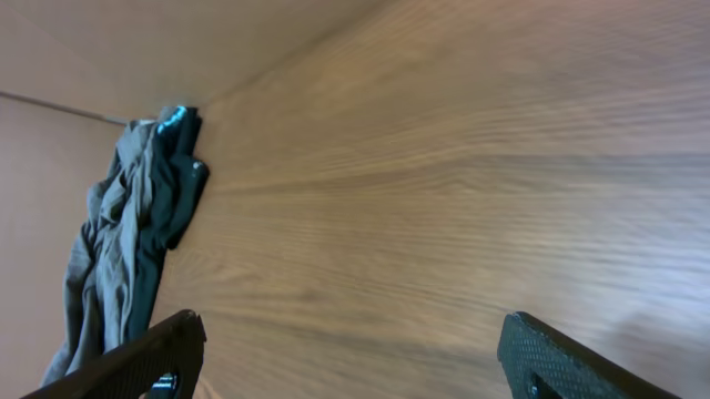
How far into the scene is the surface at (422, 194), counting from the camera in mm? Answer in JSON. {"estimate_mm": 226}
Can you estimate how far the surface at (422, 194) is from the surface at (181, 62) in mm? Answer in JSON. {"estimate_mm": 417}
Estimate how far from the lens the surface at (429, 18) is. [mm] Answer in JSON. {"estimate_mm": 264}
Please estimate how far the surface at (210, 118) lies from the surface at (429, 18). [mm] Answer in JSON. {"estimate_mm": 435}
